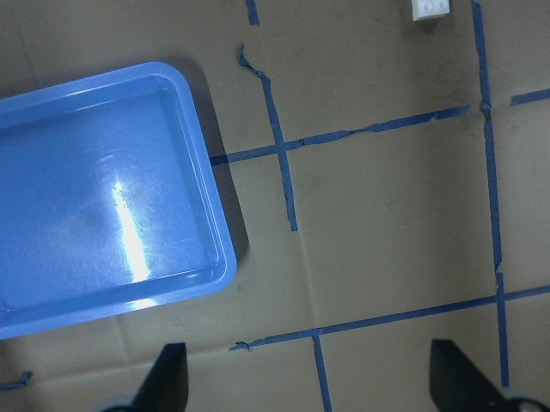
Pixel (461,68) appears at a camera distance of 44 cm.
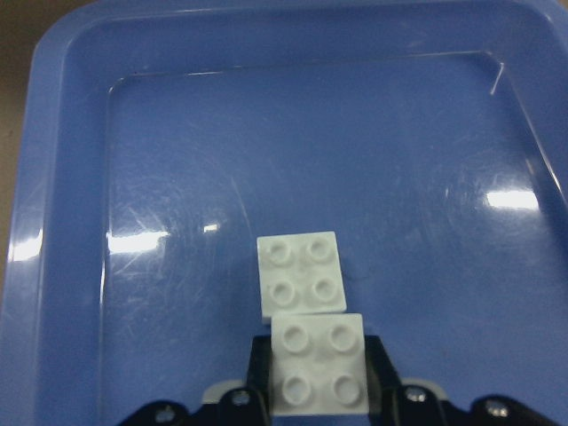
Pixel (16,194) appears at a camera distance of 16 cm.
